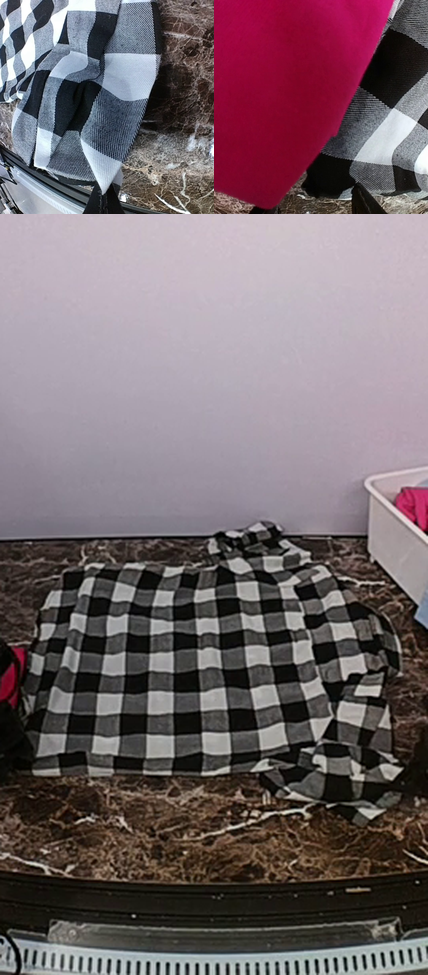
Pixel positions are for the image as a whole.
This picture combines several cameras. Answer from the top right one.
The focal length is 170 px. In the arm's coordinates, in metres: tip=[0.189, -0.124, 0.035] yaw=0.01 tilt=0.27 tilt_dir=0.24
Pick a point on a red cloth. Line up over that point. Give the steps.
Red cloth: pixel (256, 80)
Spot straight below the gripper: (309, 174)
Error right in the picture ~ -0.020 m
Error up in the picture ~ 0.074 m
Picture right, in the arm's axes = (cos(yaw), sin(yaw)) = (cos(0.01), sin(0.01)) = (1.000, 0.010)
Picture up, in the arm's axes = (-sin(yaw), cos(yaw)) = (-0.010, 1.000)
Move = error right * picture right + error up * picture up = -0.020 * (1.000, 0.010) + 0.074 * (-0.010, 1.000) = (-0.021, 0.074) m
Target = tip + move = (0.189, -0.124) + (-0.021, 0.074) = (0.168, -0.050) m
Distance to move = sqrt((-0.021)**2 + 0.074**2) = 0.077 m
Lined up to begin with (within 0.02 m)? 0.077 >= 0.02, so no
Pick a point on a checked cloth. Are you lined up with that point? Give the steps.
Checked cloth: pixel (417, 105)
Spot straight below the gripper: (309, 174)
Error right in the picture ~ 0.074 m
Error up in the picture ~ 0.043 m
Picture right, in the arm's axes = (cos(yaw), sin(yaw)) = (cos(0.01), sin(0.01)) = (1.000, 0.010)
Picture up, in the arm's axes = (-sin(yaw), cos(yaw)) = (-0.010, 1.000)
Move = error right * picture right + error up * picture up = 0.074 * (1.000, 0.010) + 0.043 * (-0.010, 1.000) = (0.074, 0.044) m
Target = tip + move = (0.189, -0.124) + (0.074, 0.044) = (0.263, -0.080) m
Distance to move = sqrt(0.074**2 + 0.044**2) = 0.086 m
Lined up (within 0.02 m)? 0.086 >= 0.02, so no
